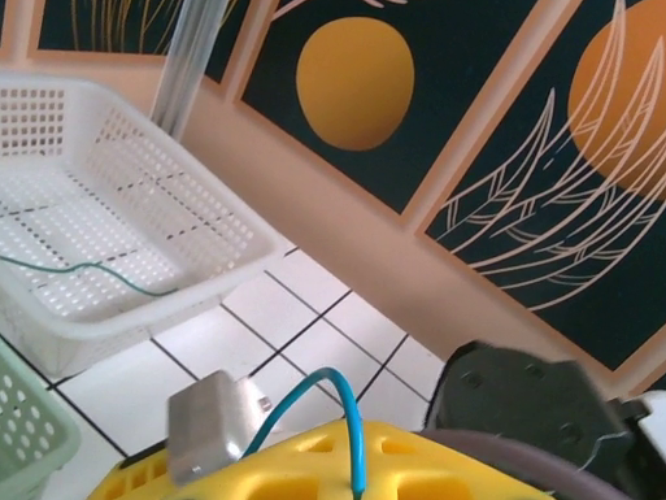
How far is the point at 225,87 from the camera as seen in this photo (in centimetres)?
80.5

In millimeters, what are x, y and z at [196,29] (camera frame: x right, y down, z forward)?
(-201, -327, 769)

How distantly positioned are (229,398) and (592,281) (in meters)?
0.582

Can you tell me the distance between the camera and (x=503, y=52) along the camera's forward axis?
609mm

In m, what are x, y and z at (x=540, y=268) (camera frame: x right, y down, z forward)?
(0.271, 0.024, 0.660)

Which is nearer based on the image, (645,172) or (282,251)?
(282,251)

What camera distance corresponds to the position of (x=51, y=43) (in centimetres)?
62.2

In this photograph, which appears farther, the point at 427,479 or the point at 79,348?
the point at 79,348

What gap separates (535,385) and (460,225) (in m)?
0.520

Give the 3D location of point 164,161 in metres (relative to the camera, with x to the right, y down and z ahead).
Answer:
(-0.196, -0.102, 0.604)

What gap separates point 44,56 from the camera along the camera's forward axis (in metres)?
0.625

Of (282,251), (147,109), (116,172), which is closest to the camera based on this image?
(282,251)

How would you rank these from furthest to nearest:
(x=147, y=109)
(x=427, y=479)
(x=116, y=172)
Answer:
(x=147, y=109) > (x=116, y=172) > (x=427, y=479)

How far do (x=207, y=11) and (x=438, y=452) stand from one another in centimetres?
80.4

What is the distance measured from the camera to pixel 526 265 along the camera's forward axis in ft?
2.191

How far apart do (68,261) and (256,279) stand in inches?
8.41

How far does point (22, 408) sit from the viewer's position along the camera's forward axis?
33.4 cm

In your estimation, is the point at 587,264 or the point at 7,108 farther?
the point at 587,264

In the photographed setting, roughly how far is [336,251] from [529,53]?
0.382m

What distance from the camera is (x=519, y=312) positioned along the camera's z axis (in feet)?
2.256

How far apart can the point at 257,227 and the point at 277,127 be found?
0.283 metres

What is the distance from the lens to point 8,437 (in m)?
0.356

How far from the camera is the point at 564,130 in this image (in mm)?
602
